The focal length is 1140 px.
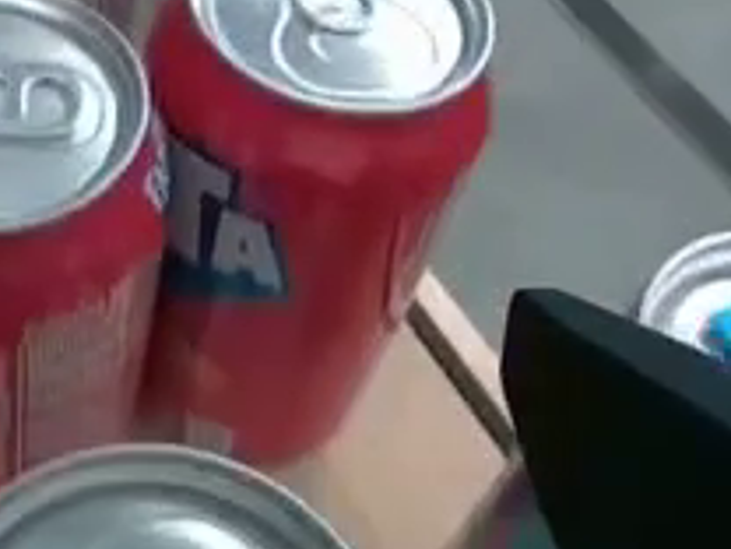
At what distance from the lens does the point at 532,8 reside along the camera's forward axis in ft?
5.90

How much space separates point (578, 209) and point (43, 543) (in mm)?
1486

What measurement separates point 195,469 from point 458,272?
1.35 metres

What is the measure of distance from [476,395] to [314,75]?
0.17 m

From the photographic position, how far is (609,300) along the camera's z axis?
58.81 inches

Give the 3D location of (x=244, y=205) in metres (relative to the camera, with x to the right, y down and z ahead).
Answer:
(-0.021, -0.012, 0.197)

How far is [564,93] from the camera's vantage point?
5.575 ft

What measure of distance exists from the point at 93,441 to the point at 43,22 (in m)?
0.08

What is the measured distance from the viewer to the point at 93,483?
0.12 m

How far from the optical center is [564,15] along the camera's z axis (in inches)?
70.92

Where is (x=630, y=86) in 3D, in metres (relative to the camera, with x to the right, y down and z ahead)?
(0.372, -0.276, 1.739)

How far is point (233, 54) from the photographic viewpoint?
0.607ft

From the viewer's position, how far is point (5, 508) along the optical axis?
0.12 m

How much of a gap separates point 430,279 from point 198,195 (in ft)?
0.60

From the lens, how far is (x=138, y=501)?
0.12 m

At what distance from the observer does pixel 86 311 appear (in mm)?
175

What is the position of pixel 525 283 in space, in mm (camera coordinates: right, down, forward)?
(186, 7, 1478)

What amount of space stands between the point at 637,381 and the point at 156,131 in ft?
0.35
